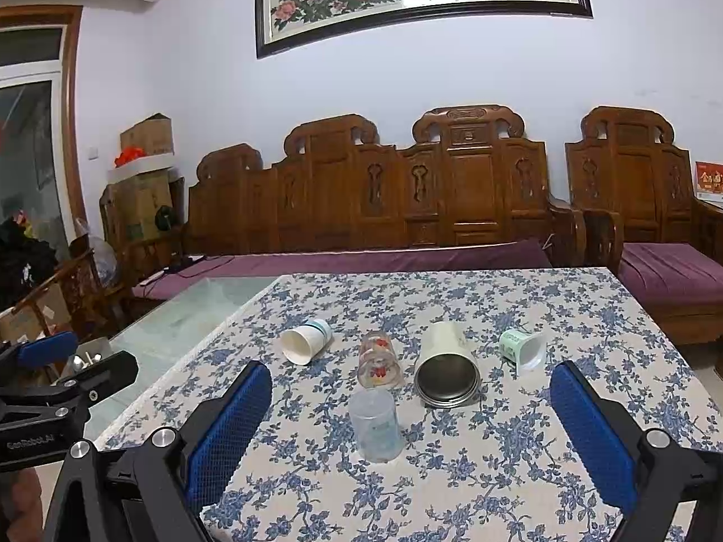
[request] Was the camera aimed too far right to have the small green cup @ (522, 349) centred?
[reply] No
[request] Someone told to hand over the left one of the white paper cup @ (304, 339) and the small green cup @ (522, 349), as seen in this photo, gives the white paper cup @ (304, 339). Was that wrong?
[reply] No
